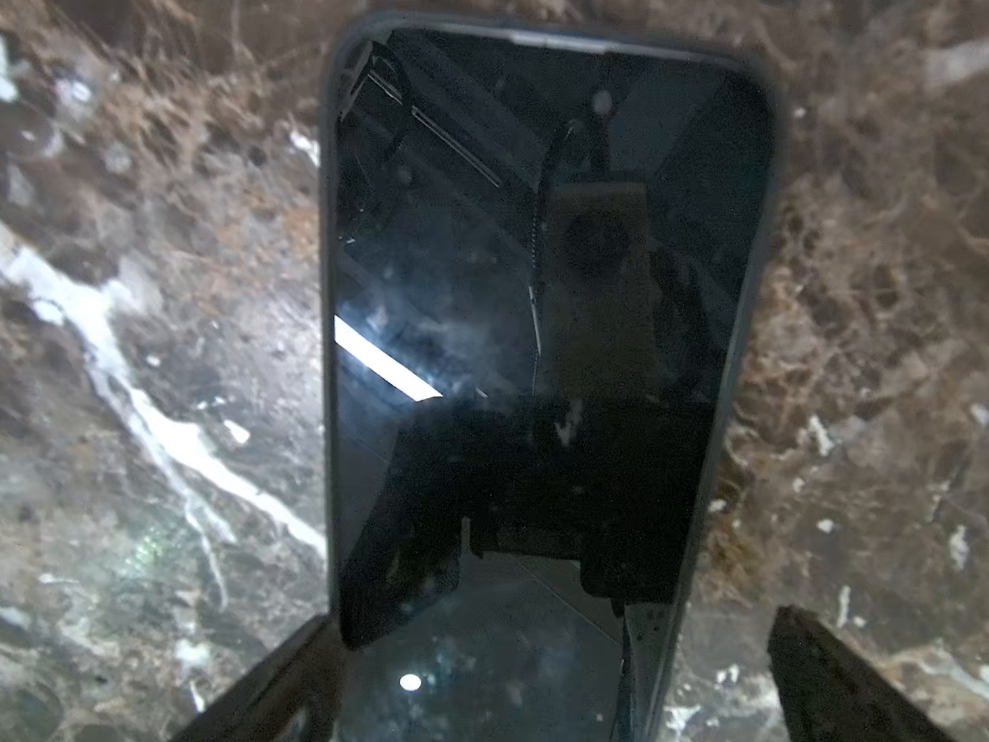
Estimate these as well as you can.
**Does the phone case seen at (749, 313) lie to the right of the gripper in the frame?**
Yes

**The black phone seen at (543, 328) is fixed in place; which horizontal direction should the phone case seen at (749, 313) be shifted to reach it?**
left

